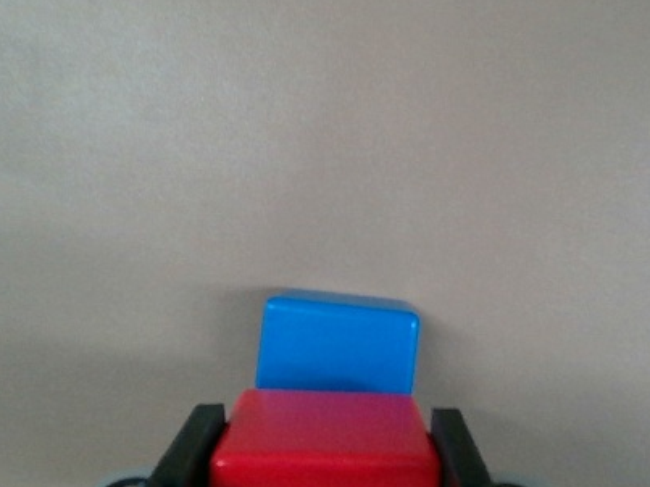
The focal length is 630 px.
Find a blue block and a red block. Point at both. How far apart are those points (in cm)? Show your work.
Blue block: at (323, 341), depth: about 19.8 cm
Red block: at (323, 478), depth: about 13.3 cm
Difference across the image: about 1.7 cm
Depth difference = 19.8 - 13.3 = 6.5 cm
Straight-line distance = sqrt(difference across the image^2 + depth difference^2) = sqrt(1.7^2 + 6.5^2) = 6.7 cm
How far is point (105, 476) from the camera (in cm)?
23.8
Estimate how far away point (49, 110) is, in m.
0.243
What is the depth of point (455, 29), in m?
0.248
